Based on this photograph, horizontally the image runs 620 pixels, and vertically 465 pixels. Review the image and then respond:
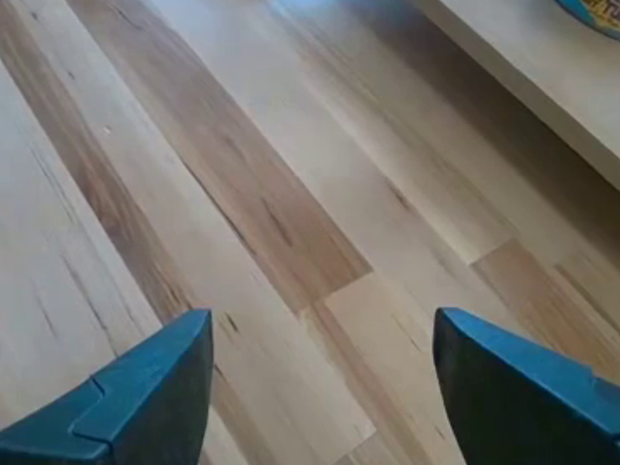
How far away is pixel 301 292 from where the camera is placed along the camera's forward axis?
0.207 metres

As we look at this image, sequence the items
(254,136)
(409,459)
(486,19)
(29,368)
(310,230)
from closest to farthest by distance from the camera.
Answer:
(29,368), (409,459), (310,230), (254,136), (486,19)

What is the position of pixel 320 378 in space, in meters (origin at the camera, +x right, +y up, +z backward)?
(0.003, -0.050, -0.188)

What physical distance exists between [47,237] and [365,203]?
0.133m

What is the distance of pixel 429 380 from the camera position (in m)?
0.203

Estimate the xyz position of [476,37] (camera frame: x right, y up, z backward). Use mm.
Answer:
(85, 101, -286)

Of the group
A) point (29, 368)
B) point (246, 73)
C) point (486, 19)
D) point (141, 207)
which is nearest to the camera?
point (29, 368)

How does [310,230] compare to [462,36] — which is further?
[462,36]

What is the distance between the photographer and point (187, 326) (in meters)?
0.095

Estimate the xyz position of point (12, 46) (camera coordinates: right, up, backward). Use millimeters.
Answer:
(-133, 83, -235)

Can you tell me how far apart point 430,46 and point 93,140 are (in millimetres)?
229

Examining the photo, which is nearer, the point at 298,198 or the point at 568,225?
the point at 298,198

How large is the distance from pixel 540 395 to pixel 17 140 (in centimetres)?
20.4

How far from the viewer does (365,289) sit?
21.8 cm

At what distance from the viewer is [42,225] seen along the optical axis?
0.187m

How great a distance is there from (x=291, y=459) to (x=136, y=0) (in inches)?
9.49

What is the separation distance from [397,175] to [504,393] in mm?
194

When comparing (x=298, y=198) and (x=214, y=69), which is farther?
(x=214, y=69)

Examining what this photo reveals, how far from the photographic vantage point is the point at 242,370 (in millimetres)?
180

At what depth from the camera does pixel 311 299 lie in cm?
20.7

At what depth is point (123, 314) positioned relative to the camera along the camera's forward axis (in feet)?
0.583

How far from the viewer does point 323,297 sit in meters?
0.208
